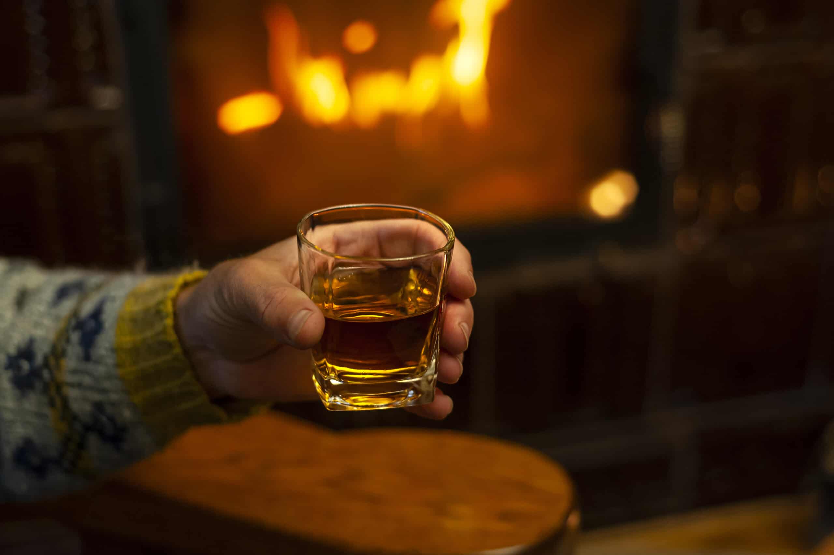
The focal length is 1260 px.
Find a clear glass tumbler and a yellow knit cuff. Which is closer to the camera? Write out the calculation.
Clear glass tumbler: at (376, 301), depth ≈ 59.7 cm
Yellow knit cuff: at (161, 360), depth ≈ 68.9 cm
Comparison: 59.7 < 68.9
Answer: clear glass tumbler
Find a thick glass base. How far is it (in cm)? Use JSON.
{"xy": [375, 391], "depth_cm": 60.3}
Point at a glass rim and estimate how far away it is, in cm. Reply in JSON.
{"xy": [377, 258], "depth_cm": 59.4}
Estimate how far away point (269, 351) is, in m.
0.704
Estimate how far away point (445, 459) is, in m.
0.692
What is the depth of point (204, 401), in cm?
69.1
